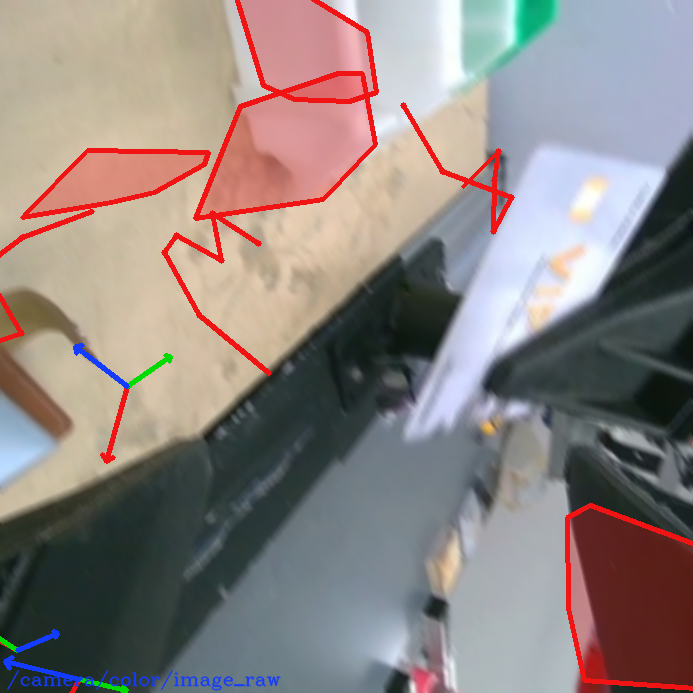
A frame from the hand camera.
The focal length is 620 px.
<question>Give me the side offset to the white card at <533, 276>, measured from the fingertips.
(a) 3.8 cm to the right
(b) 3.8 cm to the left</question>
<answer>(a) 3.8 cm to the right</answer>
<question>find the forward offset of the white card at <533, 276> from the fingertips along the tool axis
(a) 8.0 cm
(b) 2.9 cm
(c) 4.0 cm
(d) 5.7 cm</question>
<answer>(c) 4.0 cm</answer>
